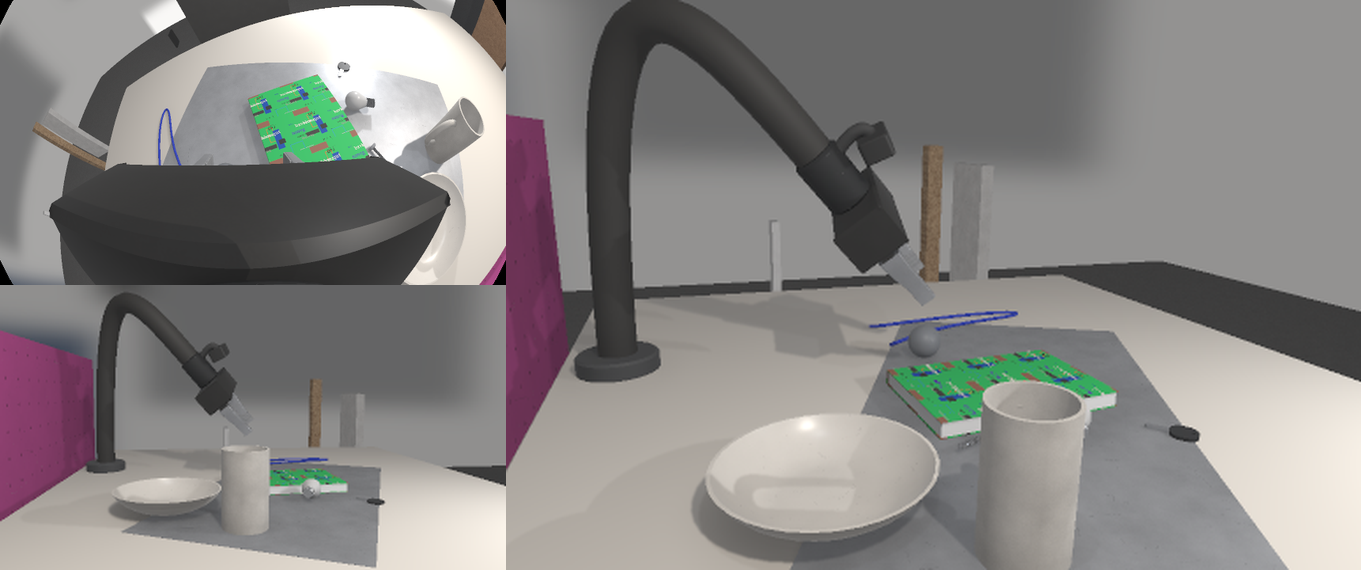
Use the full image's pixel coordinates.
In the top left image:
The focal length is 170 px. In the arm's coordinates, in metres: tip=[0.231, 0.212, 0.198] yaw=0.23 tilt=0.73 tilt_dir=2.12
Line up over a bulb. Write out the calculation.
Bulb: pixel (358, 101)
Going straight down, the gripper lands at: (269, 186)
Gap right in the picture: about 0.166 m
Gap up in the picture: about 0.108 m
Picture right, in the arm's axes = (cos(yaw), sin(yaw)) = (cos(0.23), sin(0.23)) = (0.974, 0.228)
Picture up, in the arm's axes = (-sin(yaw), cos(yaw)) = (-0.228, 0.974)
Move = gap right * picture right + gap up * picture up = 0.166 * (0.974, 0.228) + 0.108 * (-0.228, 0.974) = (0.137, 0.143) m
Goal = tip + move = (0.231, 0.212) + (0.137, 0.143) = (0.368, 0.355) m
Length of the move = sqrt(0.137^2 + 0.143^2) = 0.198 m
Already lined up (within 0.02 m)? 0.198 >= 0.02, so no
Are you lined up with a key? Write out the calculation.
Key: pixel (343, 67)
Going straight down, the gripper lands at: (269, 186)
Gap right in the picture: about 0.185 m
Gap up in the picture: about 0.223 m
Picture right, in the arm's axes = (cos(yaw), sin(yaw)) = (cos(0.23), sin(0.23)) = (0.974, 0.228)
Picture up, in the arm's axes = (-sin(yaw), cos(yaw)) = (-0.228, 0.974)
Move = gap right * picture right + gap up * picture up = 0.185 * (0.974, 0.228) + 0.223 * (-0.228, 0.974) = (0.129, 0.259) m
Goal = tip + move = (0.231, 0.212) + (0.129, 0.259) = (0.360, 0.471) m
Length of the move = sqrt(0.129^2 + 0.259^2) = 0.289 m
Lined up (within 0.02 m)? 0.289 >= 0.02, so no
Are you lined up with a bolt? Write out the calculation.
Bolt: pixel (375, 150)
Going straight down, the gripper lands at: (269, 186)
Gap right in the picture: about 0.175 m
Gap up in the picture: about 0.028 m
Picture right, in the arm's axes = (cos(yaw), sin(yaw)) = (cos(0.23), sin(0.23)) = (0.974, 0.228)
Picture up, in the arm's axes = (-sin(yaw), cos(yaw)) = (-0.228, 0.974)
Move = gap right * picture right + gap up * picture up = 0.175 * (0.974, 0.228) + 0.028 * (-0.228, 0.974) = (0.164, 0.067) m
Goal = tip + move = (0.231, 0.212) + (0.164, 0.067) = (0.395, 0.279) m
Length of the move = sqrt(0.164^2 + 0.067^2) = 0.177 m
Lined up (within 0.02 m)? 0.177 >= 0.02, so no
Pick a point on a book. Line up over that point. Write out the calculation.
Book: pixel (305, 123)
Going straight down, the gripper lands at: (269, 186)
Gap right in the picture: about 0.069 m
Gap up in the picture: about 0.089 m
Picture right, in the arm's axes = (cos(yaw), sin(yaw)) = (cos(0.23), sin(0.23)) = (0.974, 0.228)
Picture up, in the arm's axes = (-sin(yaw), cos(yaw)) = (-0.228, 0.974)
Move = gap right * picture right + gap up * picture up = 0.069 * (0.974, 0.228) + 0.089 * (-0.228, 0.974) = (0.047, 0.102) m
Goal = tip + move = (0.231, 0.212) + (0.047, 0.102) = (0.278, 0.314) m
Length of the move = sqrt(0.047^2 + 0.102^2) = 0.112 m
Already lined up (within 0.02 m)? 0.112 >= 0.02, so no
